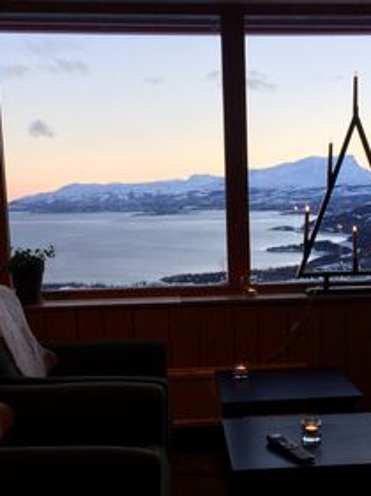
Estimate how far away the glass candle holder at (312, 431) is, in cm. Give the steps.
Edge pixels: (311, 415), (311, 448)
True span across the line of sight ≈ 10.9 cm
Span in pixels = 448 − 415 = 33 px
Focal length ≈ 580 px
Distance from the camera = focal length × true span ÷ span in pixels = 580 × 10.9 ÷ 33 = 191.6 cm
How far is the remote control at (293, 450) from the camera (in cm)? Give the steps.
Edge pixels: (266, 436), (313, 462)
True span across the line of sight ≈ 17.1 cm
Span in pixels = √((313 − 266)² + (462 − 436)²) = 54 px
Distance from the camera = focal length × true span ÷ span in pixels = 580 × 17.1 ÷ 54 = 183.7 cm
